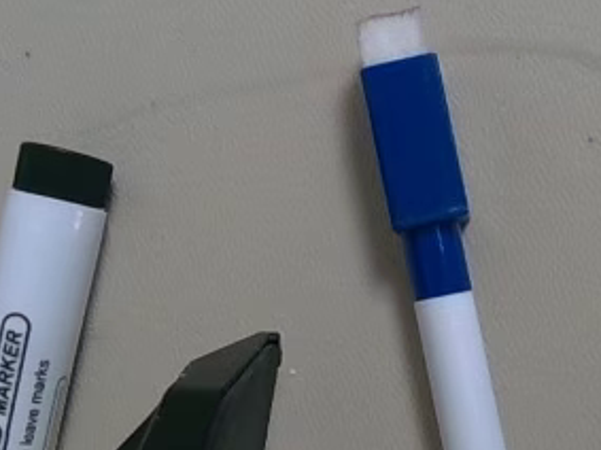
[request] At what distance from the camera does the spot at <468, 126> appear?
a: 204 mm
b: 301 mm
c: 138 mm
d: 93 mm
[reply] c
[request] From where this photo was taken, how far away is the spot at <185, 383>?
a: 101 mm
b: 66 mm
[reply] a
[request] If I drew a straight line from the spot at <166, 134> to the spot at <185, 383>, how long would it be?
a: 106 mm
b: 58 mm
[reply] b
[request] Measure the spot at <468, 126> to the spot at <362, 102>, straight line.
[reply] 18 mm
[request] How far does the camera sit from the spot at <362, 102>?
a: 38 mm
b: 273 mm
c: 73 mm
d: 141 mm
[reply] d
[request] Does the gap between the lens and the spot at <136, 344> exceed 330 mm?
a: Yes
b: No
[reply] b
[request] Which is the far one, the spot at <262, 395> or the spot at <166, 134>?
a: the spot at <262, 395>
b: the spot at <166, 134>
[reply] b
